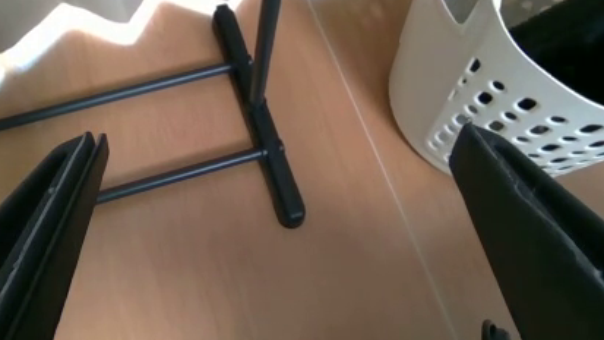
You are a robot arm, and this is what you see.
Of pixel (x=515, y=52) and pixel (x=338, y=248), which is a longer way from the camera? Pixel (x=338, y=248).
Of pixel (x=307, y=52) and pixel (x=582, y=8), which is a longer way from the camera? Pixel (x=307, y=52).
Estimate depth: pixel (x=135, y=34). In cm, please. About 81.0 centimetres.
